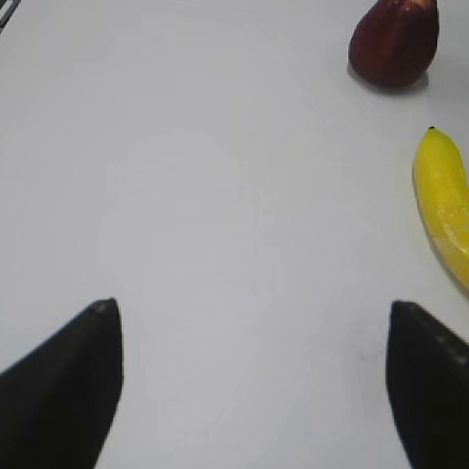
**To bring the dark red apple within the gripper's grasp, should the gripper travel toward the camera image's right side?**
yes

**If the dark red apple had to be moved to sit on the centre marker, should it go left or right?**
left

